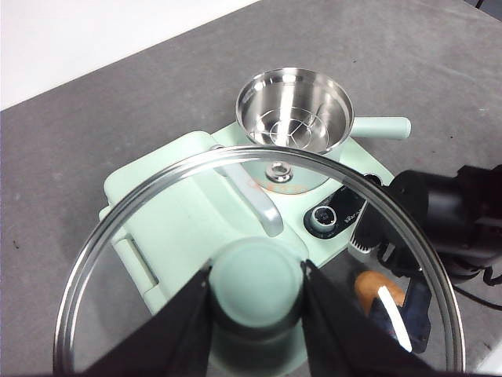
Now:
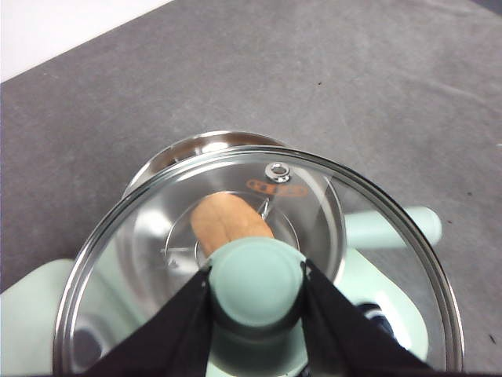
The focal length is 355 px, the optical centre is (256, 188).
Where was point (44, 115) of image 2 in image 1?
[172, 70]
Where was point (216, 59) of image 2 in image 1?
[283, 42]
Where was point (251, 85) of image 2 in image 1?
[306, 60]
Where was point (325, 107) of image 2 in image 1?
[356, 77]
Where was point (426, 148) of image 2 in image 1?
[425, 107]
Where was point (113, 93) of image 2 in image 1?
[215, 59]
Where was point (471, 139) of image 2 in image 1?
[460, 104]
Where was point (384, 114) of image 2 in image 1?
[399, 84]
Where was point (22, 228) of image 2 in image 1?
[163, 130]
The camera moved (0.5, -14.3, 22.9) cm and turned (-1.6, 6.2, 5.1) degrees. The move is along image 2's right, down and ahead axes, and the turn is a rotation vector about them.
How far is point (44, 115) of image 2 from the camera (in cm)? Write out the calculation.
In image 1: (172, 70)
Lens distortion: small
Corrected for the turn = (172, 70) rotated by (1.6, -6.2, -5.1) degrees = (118, 65)
Disparity in x = 118 - 44 = 74 px
Pixels from centre = 118 - 256 = -138 px
Depth = (focal length * move right - pixels from centre * move ahead) / disparity = (355 * 0.5 - (-138) * 22.9) / 74 = (177.5 - (-3160.2)) / 74 = 3337.7 / 74 = 45.1 cm
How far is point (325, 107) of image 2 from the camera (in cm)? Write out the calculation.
In image 1: (356, 77)
Lens distortion: small
Corrected for the turn = (356, 77) rotated by (1.6, -6.2, -5.1) degrees = (306, 62)
Disparity in y = 62 - 107 = -45 px
Pixels from centre = 62 - 188 = -126 px
Depth = (focal length * move down - pixels from centre * move ahead) / disparity = (355 * (-14.3) - (-126) * 22.9) / (-45) = (-5076.5 - (-2885.4)) / (-45) = -2191.1 / (-45) = 48.7 cm
